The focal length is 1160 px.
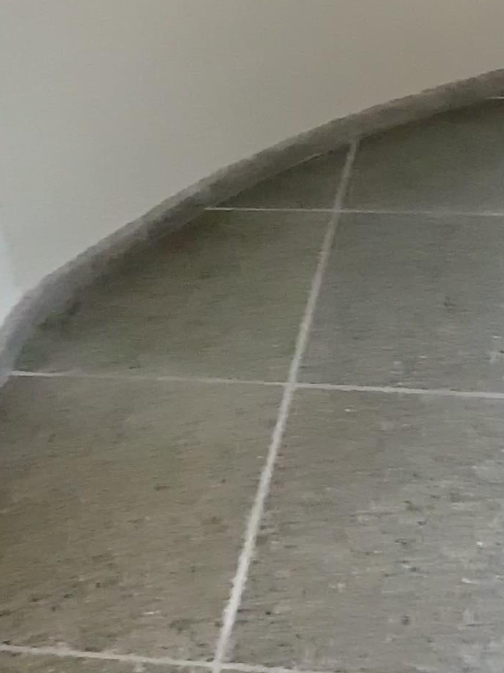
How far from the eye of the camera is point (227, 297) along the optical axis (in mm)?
2682

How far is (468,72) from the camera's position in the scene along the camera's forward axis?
3425mm

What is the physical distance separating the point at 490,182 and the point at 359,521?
1278mm

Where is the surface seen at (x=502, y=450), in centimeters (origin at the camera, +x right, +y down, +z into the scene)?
(47, 21, 218)

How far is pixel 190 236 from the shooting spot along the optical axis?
115 inches

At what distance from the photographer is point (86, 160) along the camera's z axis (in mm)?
2715

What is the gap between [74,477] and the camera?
2.23 meters

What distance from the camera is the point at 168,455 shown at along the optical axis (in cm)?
226

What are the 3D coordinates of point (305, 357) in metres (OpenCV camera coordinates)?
(0.11, 0.04, 2.47)

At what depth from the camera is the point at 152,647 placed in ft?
6.17

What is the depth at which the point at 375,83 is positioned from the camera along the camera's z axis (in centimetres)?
330

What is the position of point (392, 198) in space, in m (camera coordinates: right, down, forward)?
(0.37, -0.36, 2.99)

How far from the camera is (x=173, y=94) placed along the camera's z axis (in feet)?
9.41
